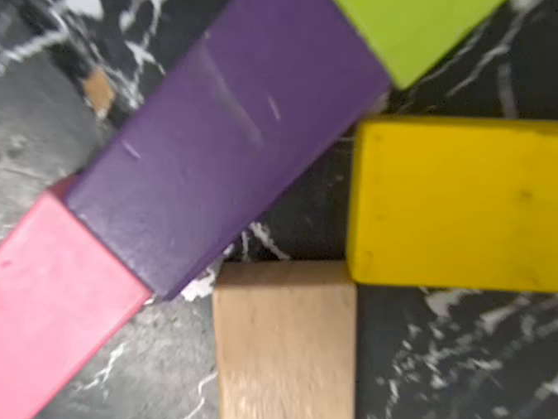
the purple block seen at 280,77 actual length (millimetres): 60
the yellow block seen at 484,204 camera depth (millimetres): 105
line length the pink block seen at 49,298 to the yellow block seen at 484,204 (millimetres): 89
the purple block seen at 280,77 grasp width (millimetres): 29
